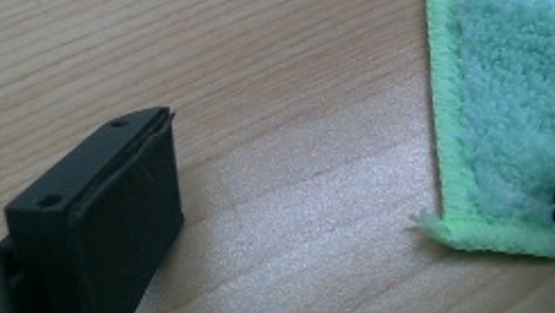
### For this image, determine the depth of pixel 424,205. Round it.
about 4 inches

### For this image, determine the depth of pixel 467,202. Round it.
about 4 inches

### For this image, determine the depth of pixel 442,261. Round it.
about 4 inches

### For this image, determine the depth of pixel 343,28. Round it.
about 5 inches

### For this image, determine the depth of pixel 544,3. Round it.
about 4 inches

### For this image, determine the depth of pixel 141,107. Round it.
about 5 inches

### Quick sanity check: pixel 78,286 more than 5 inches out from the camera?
nope

